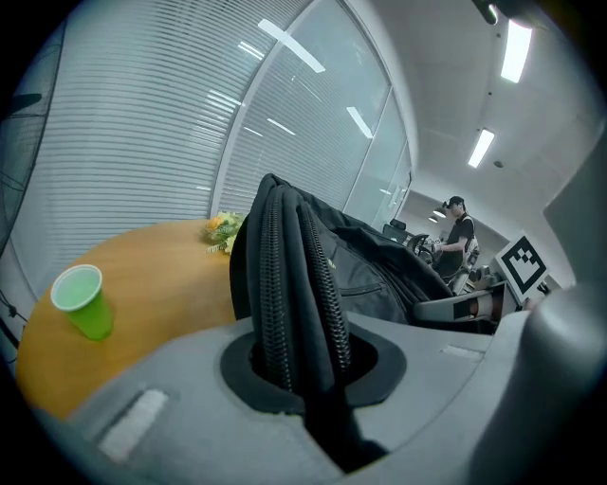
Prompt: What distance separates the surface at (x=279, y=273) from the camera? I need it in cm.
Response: The surface at (x=279, y=273) sits about 7.8 centimetres away.

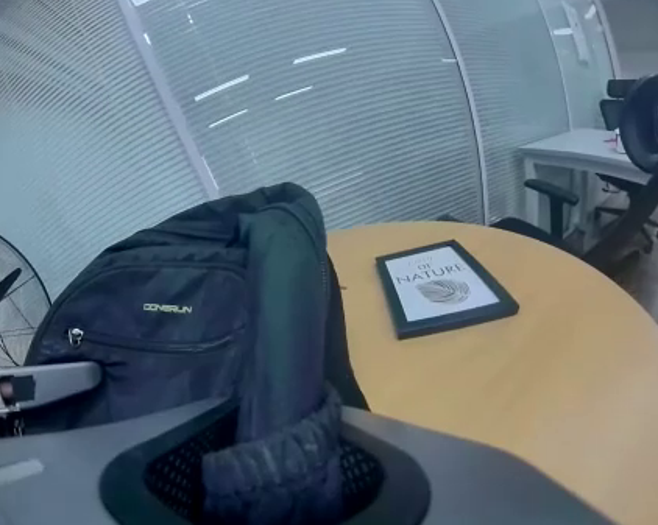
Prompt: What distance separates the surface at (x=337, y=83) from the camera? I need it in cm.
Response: The surface at (x=337, y=83) sits about 71.7 centimetres away.

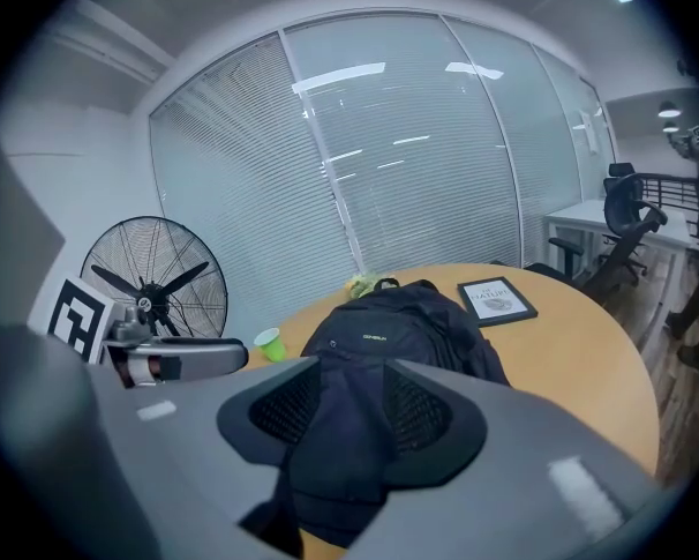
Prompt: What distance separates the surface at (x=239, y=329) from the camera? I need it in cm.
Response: The surface at (x=239, y=329) sits about 102.3 centimetres away.

